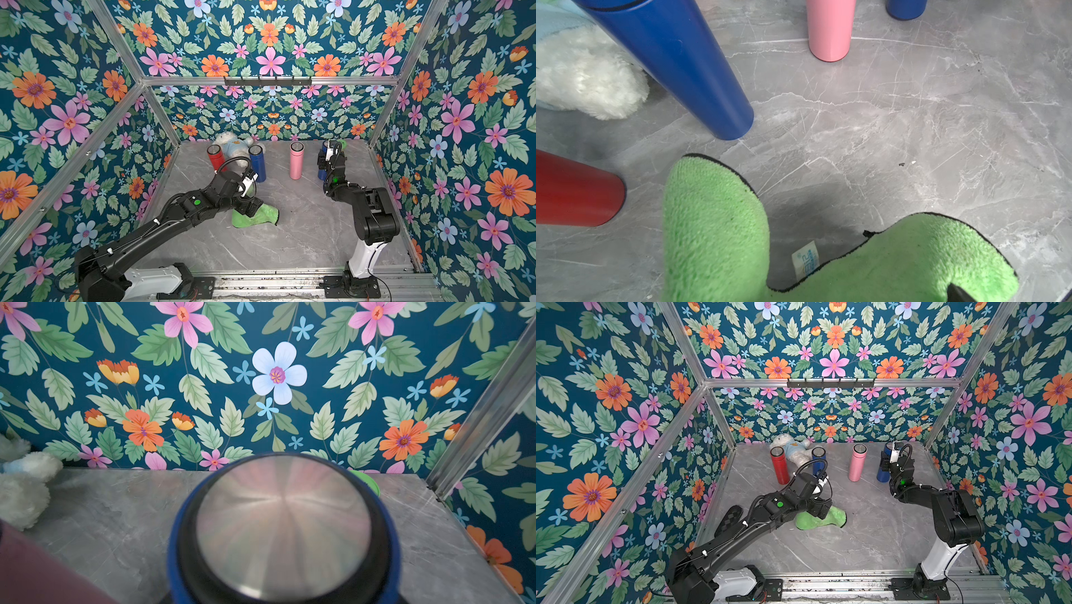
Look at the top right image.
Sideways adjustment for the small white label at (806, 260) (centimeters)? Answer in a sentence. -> The left-right offset of the small white label at (806, 260) with respect to the end effector is 3.9 cm left.
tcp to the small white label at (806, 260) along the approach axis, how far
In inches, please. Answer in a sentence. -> The approach-axis offset between the TCP and the small white label at (806, 260) is 5.6 in.
